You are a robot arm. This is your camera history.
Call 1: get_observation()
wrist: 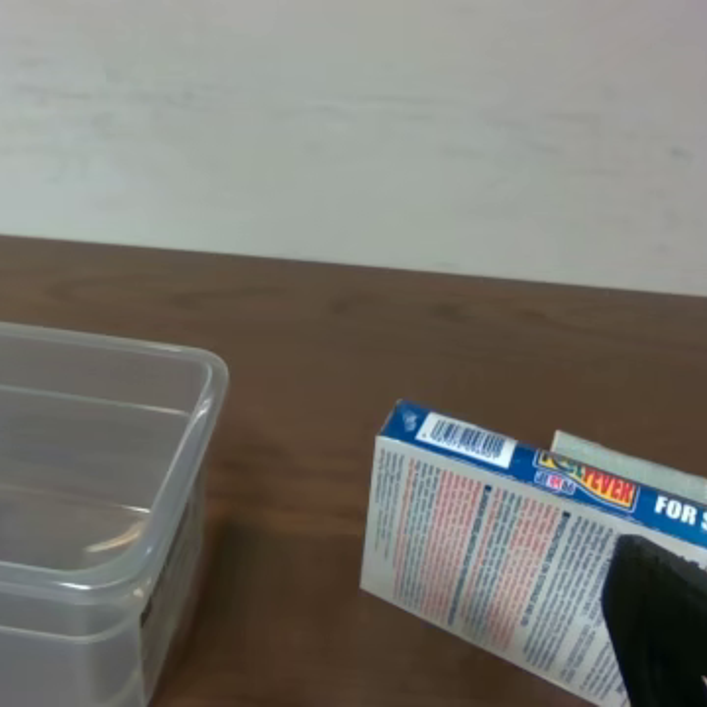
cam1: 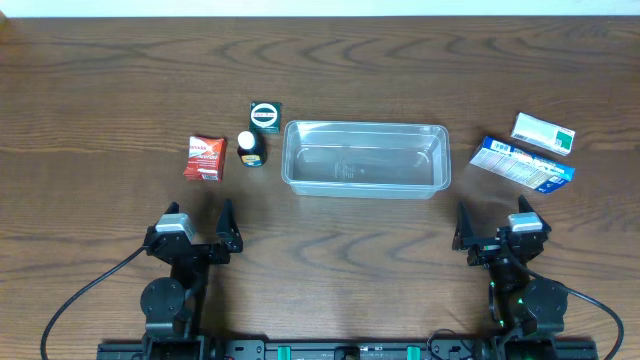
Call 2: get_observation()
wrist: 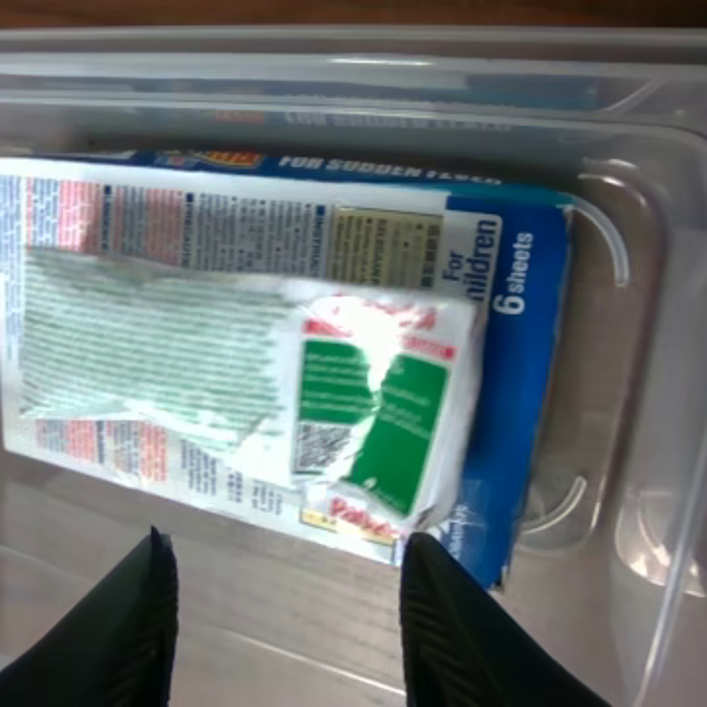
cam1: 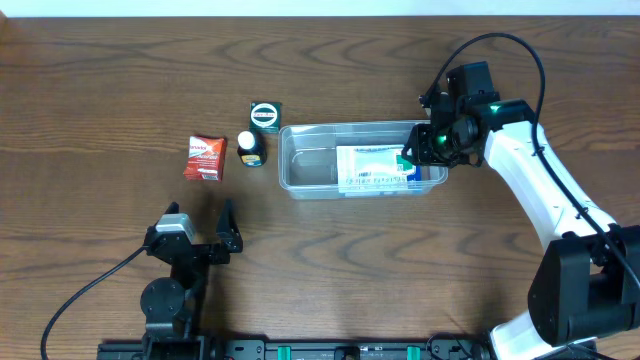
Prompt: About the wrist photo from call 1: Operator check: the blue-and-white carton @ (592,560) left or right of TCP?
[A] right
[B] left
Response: A

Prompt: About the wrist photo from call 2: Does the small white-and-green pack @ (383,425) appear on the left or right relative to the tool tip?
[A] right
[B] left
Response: A

